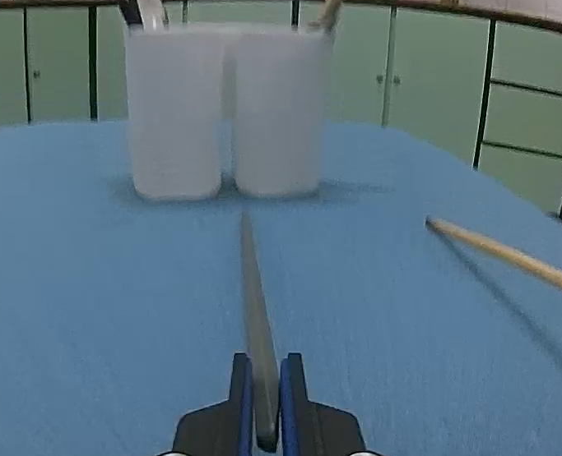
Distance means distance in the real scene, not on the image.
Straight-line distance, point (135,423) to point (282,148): 24.5 cm.
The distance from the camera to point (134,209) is 33.7 cm.
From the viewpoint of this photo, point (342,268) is 27.3 cm away.
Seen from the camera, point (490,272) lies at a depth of 27.8 cm.
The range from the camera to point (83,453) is 14.1 cm.
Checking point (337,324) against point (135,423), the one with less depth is point (135,423).
